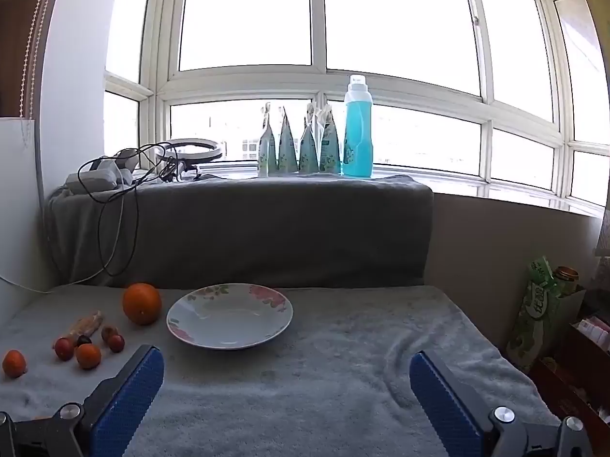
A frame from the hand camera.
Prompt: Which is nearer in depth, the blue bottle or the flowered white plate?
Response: the flowered white plate

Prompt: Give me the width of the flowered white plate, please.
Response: 17.7 centimeters

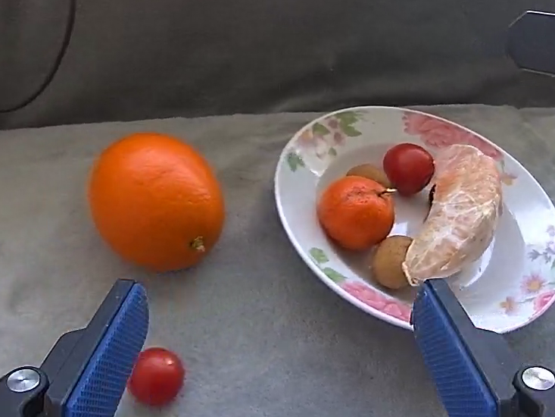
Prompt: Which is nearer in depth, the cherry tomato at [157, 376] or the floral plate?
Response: the cherry tomato

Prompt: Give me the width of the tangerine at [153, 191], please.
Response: 6.0 centimeters

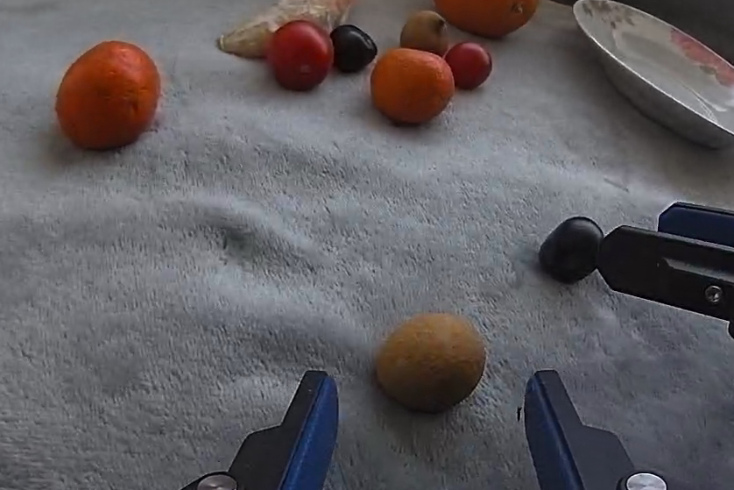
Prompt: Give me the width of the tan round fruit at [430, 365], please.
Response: 2.7 centimeters

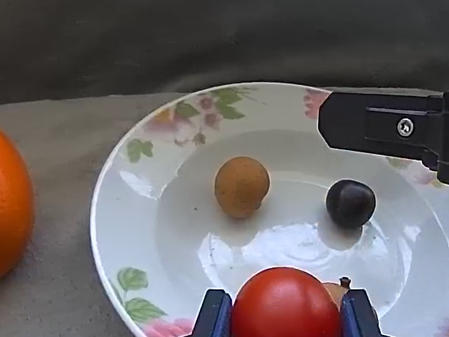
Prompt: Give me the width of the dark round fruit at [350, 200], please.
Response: 2.3 centimeters

